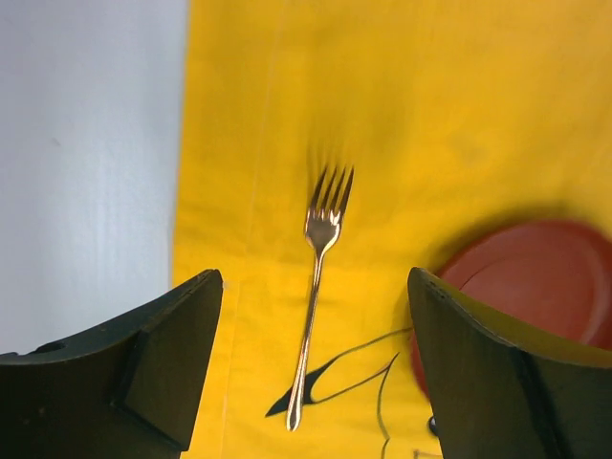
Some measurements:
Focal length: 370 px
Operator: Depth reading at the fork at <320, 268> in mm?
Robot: 248 millimetres
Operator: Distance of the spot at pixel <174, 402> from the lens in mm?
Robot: 101 millimetres
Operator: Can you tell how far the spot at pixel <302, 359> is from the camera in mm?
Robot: 271 millimetres
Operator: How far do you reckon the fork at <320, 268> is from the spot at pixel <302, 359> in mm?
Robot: 74 millimetres
